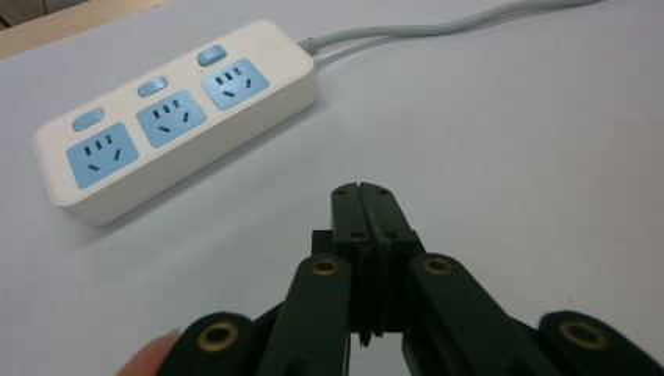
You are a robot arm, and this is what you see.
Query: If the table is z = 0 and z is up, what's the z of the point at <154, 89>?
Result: 1.2 inches
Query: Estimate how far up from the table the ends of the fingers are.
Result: 2.8 inches
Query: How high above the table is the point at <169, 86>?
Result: 1.2 inches
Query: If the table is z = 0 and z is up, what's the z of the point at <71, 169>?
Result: 1.1 inches
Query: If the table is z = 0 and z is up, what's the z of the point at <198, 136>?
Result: 1.1 inches
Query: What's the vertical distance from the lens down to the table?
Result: 6.8 inches
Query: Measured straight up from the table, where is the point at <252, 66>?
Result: 1.2 inches
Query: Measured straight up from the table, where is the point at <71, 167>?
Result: 1.2 inches
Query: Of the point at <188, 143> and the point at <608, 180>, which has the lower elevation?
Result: the point at <608, 180>
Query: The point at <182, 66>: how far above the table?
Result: 1.2 inches
